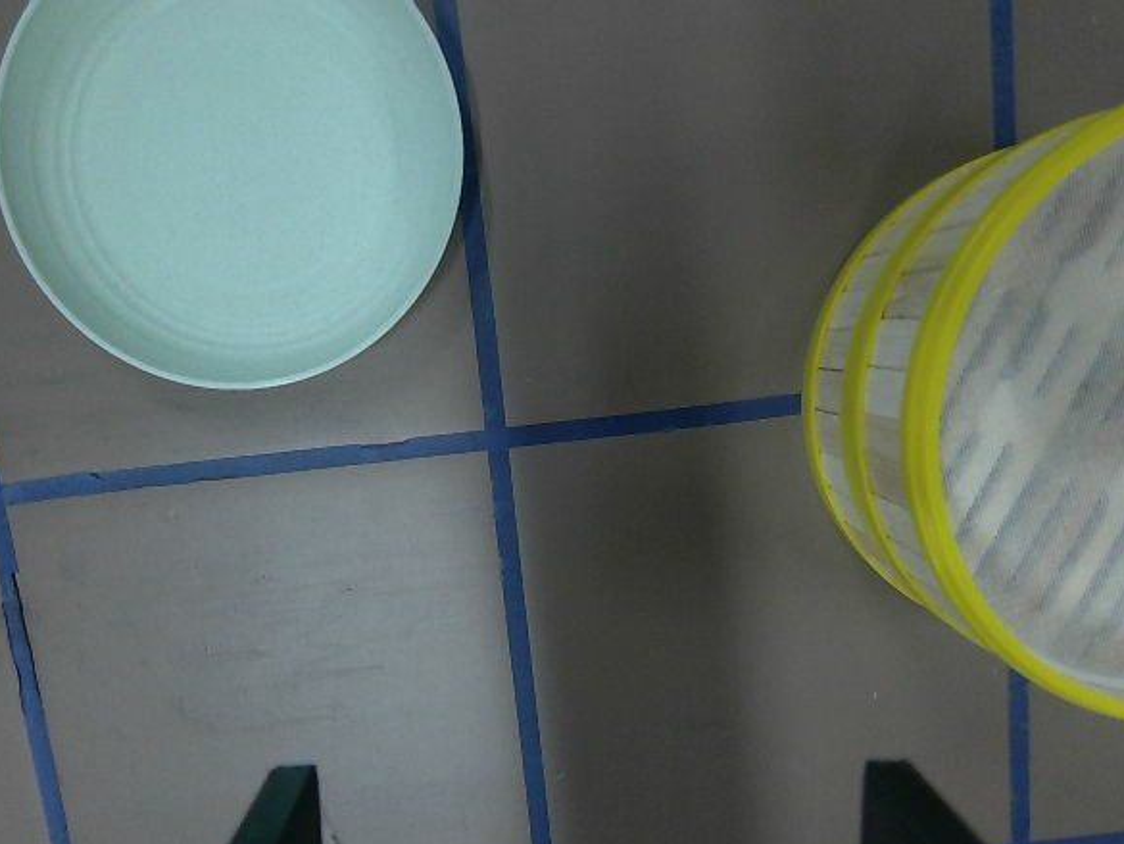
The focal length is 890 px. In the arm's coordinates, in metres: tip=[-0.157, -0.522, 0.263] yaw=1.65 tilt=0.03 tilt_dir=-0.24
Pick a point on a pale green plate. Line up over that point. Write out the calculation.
Pale green plate: pixel (223, 185)
Spot straight below the gripper: (548, 508)
Gap right in the image: about -0.146 m
Gap up in the image: about 0.150 m
Image right, in the arm's axes = (cos(yaw), sin(yaw)) = (cos(1.65), sin(1.65)) = (-0.079, 0.997)
Image up, in the arm's axes = (-sin(yaw), cos(yaw)) = (-0.997, -0.079)
Move = gap right * image right + gap up * image up = -0.146 * (-0.079, 0.997) + 0.150 * (-0.997, -0.079) = (-0.138, -0.157) m
New position = tip + move = (-0.157, -0.522) + (-0.138, -0.157) = (-0.295, -0.679) m
Distance to move = sqrt((-0.138)^2 + (-0.157)^2) = 0.209 m
Lined up before the move (within 0.02 m)? 0.209 >= 0.02, so no
